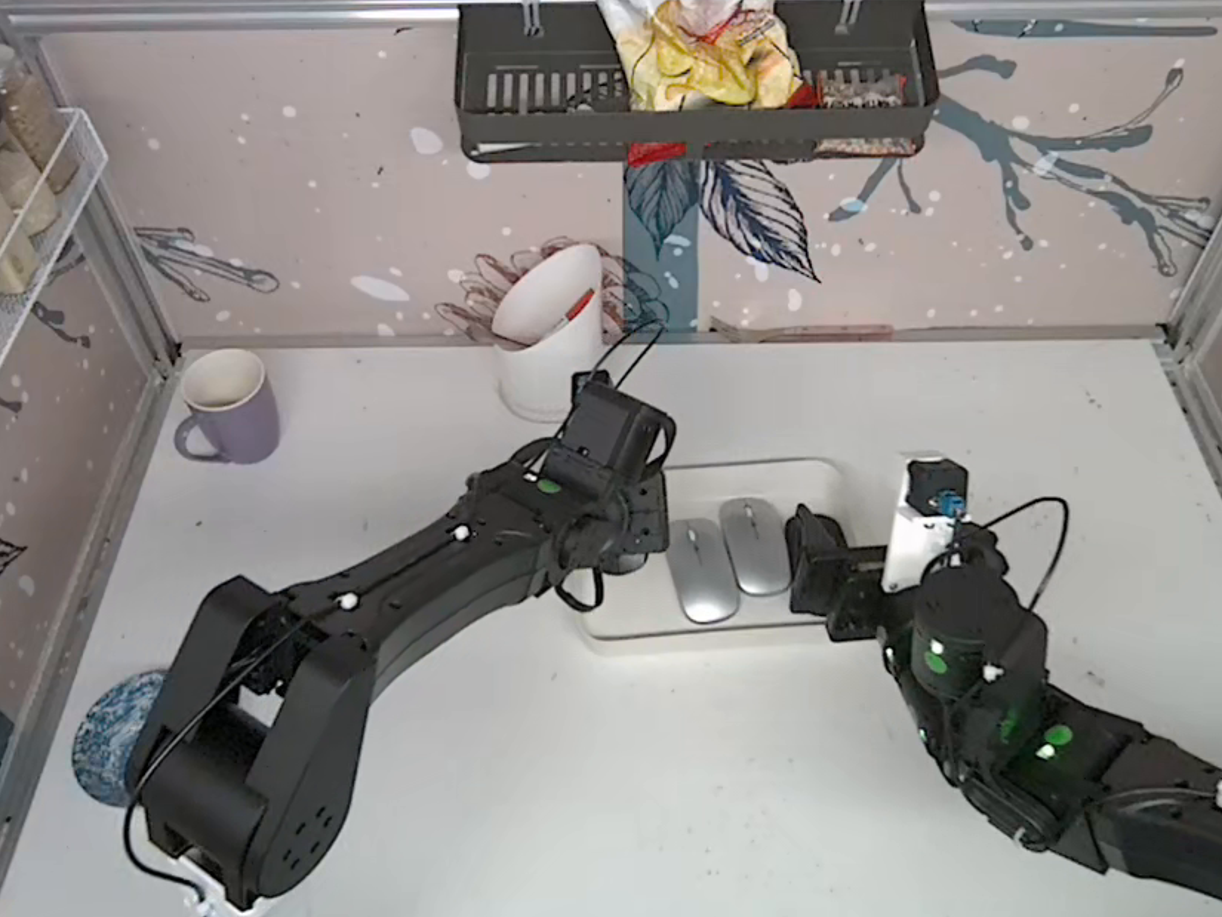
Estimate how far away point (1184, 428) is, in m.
1.16
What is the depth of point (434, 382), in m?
1.19
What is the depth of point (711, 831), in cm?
87.2
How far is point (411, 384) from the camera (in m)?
1.19
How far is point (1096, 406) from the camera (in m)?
1.17
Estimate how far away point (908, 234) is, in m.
1.20
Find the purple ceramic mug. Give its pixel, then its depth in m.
(231, 409), 1.036 m
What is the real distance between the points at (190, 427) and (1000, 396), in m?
0.85
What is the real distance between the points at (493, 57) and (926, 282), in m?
0.56
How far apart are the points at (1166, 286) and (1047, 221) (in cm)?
17.8
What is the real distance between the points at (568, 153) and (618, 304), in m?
0.34
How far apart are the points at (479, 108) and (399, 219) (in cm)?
25.5
